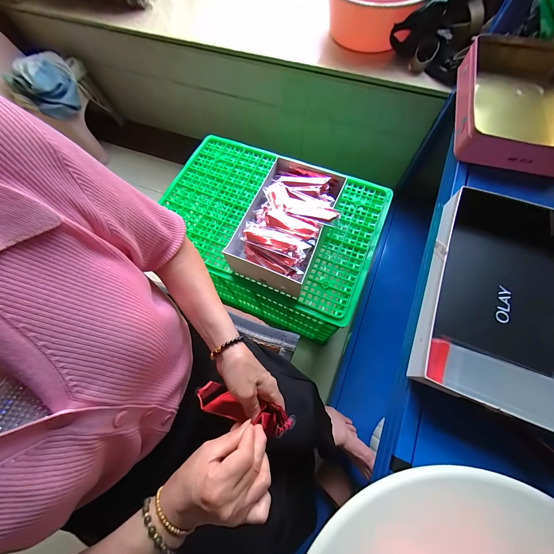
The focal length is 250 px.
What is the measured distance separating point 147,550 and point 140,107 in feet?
5.788

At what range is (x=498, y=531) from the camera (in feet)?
0.855

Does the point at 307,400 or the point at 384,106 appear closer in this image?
the point at 307,400

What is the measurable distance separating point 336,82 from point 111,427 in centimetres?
110.1

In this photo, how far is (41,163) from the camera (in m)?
0.169

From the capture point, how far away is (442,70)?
2.451ft

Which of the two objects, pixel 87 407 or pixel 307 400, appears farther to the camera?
pixel 307 400

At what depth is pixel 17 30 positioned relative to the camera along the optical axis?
1245 millimetres

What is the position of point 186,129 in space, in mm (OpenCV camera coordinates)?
(-513, -839, 1400)

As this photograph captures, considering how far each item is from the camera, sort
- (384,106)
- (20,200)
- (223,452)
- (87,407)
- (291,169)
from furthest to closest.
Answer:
(384,106) → (291,169) → (223,452) → (87,407) → (20,200)

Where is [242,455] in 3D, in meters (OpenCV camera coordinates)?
(-0.038, 0.198, 0.273)

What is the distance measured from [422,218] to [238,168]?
0.719 m

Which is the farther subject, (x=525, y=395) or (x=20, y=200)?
(x=525, y=395)

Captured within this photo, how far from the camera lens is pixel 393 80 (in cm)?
81.3

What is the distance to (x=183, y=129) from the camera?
1.403 metres

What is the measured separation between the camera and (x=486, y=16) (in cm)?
68.4

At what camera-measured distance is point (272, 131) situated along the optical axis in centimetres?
117.7

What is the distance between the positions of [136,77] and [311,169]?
3.874ft

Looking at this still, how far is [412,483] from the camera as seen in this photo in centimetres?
28.0

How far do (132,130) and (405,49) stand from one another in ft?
4.838

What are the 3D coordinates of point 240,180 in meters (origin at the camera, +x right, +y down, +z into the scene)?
(-0.118, -0.311, 0.790)

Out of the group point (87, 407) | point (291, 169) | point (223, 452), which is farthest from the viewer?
point (291, 169)

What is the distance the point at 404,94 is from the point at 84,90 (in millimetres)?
1526
